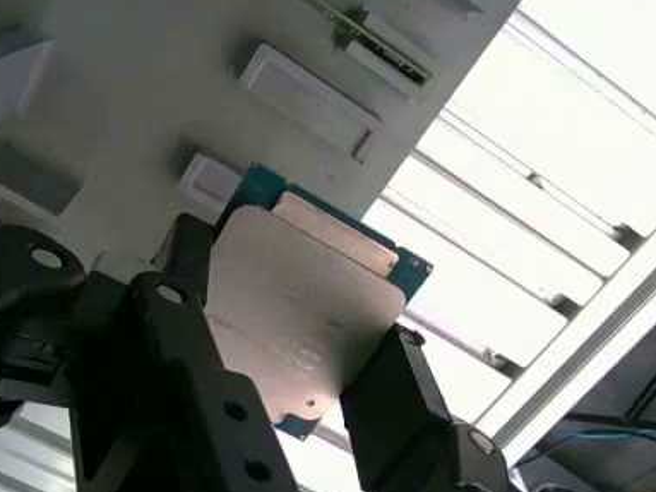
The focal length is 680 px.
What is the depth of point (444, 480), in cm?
10.9
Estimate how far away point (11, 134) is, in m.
0.276
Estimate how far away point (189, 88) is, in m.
0.266
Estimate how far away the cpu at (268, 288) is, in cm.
14.7
